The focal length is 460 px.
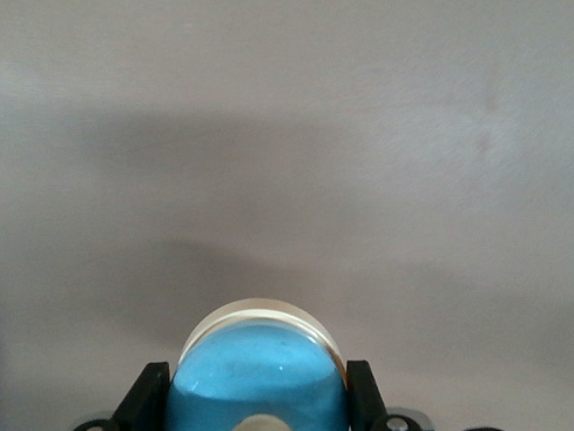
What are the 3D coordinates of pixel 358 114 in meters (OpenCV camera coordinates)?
(0.039, -0.055, 0.248)

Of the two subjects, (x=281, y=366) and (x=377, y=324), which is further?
(x=377, y=324)

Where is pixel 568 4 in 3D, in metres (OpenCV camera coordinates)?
(0.146, -0.110, 0.233)

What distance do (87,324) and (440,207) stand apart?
220 mm

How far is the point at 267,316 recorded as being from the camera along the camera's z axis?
15.1cm

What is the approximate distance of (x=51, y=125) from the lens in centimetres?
25.7

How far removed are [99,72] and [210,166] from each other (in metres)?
0.081

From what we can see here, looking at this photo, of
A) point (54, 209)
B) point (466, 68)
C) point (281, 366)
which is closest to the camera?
point (281, 366)

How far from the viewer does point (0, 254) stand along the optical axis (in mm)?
271

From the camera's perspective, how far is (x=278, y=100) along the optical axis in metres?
0.249

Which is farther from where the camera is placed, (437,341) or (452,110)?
(437,341)

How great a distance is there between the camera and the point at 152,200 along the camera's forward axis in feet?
0.856

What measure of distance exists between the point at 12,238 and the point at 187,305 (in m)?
0.112

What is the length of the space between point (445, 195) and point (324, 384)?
0.506 ft

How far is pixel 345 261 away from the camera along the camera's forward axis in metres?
0.261

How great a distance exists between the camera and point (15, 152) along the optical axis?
0.261 m

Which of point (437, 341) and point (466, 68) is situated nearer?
point (466, 68)

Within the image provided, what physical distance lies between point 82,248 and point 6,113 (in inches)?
3.47

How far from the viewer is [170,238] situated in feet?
0.867

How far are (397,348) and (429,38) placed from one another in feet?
0.573

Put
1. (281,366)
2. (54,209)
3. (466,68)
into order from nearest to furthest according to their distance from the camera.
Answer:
(281,366), (466,68), (54,209)

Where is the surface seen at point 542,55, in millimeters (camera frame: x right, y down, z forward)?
(135, -84, 238)

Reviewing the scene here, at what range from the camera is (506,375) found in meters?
0.266
